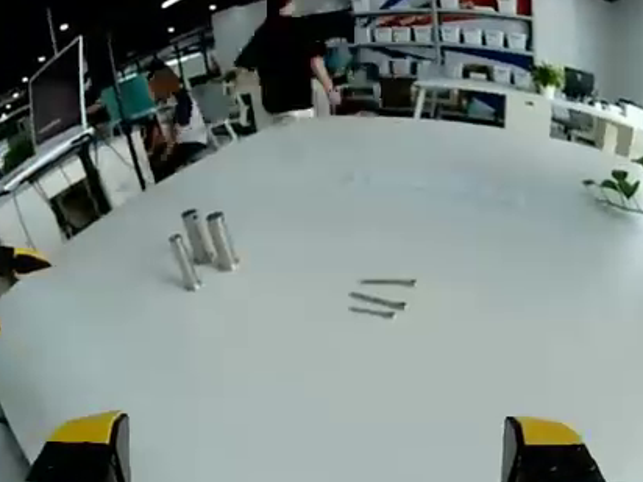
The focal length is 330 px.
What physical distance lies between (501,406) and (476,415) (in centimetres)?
2.1

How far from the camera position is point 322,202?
1.607ft

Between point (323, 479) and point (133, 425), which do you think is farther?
point (133, 425)

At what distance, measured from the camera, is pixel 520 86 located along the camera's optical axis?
3.96 meters

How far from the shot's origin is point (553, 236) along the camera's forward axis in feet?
1.17

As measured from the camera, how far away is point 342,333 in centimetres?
26.3

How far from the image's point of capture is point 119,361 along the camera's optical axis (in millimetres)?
249

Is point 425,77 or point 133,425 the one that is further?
point 425,77

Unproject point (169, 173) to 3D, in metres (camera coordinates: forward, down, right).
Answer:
(2.269, -0.524, -1.121)

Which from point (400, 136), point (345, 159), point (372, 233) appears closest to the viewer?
point (372, 233)

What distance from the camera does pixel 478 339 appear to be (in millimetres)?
239

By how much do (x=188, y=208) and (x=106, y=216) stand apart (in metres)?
0.21

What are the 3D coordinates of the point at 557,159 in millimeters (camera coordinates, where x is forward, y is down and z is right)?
(632, -208, 565)

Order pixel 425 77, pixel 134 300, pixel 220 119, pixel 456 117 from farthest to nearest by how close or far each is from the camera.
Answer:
1. pixel 425 77
2. pixel 456 117
3. pixel 220 119
4. pixel 134 300

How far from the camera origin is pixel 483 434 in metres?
0.17

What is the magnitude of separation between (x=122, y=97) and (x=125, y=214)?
150.0cm

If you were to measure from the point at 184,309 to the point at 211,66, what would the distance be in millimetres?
5837

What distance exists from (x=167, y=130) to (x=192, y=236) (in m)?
2.26

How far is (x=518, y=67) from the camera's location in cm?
384.4

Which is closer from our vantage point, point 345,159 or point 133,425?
point 133,425

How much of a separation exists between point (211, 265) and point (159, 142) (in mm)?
2286

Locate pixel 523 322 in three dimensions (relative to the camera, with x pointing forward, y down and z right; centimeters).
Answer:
(24.6, 6.6, 17.8)

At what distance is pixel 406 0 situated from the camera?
4.17 m
